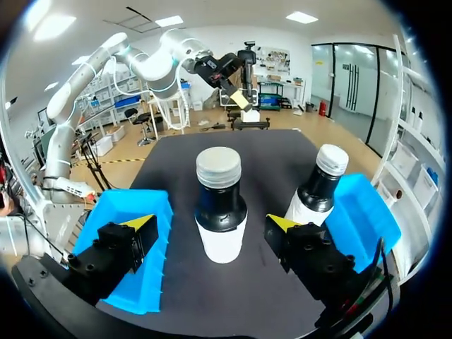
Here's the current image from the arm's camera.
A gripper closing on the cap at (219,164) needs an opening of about 36mm.
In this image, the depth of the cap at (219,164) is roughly 120mm.
